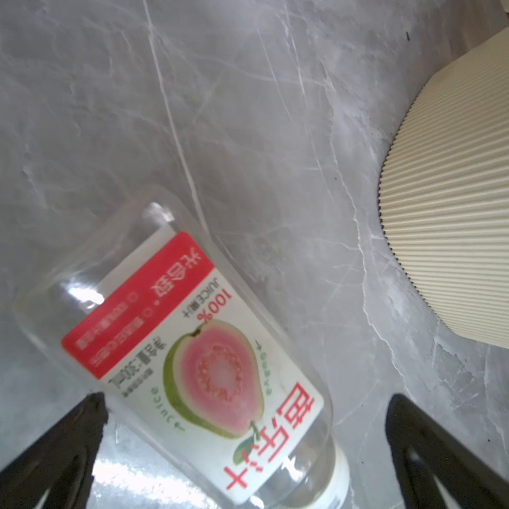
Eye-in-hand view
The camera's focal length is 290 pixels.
**Question:** relative position of the guava-juice bottle near (145, 313) wrt fingertips in gripper coords
**Answer:** 3.2 centimetres to the left, 2.9 centimetres up and 1.3 centimetres forward to reach the guava-juice bottle near (145, 313).

